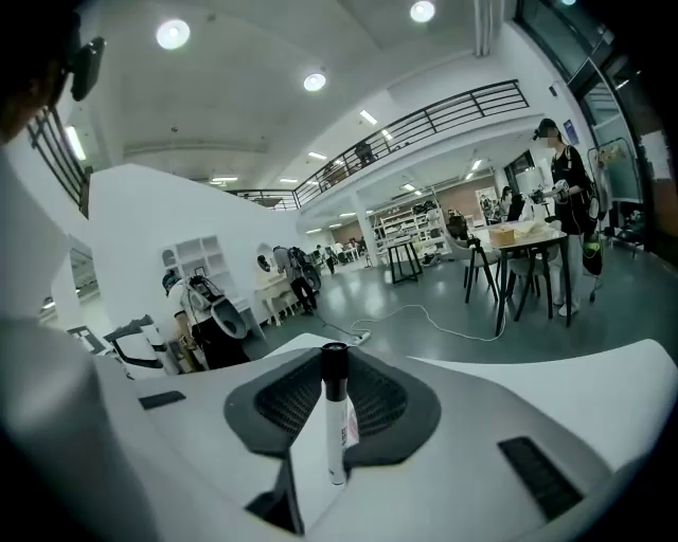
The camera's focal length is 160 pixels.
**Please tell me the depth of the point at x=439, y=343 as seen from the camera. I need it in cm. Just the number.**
120

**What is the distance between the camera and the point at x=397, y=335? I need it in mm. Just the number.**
1546

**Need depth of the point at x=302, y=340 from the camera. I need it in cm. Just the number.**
65

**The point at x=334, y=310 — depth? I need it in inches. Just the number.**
106

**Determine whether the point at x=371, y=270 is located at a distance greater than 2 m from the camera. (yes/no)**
Yes

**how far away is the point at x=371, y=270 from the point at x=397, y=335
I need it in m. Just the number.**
2.96

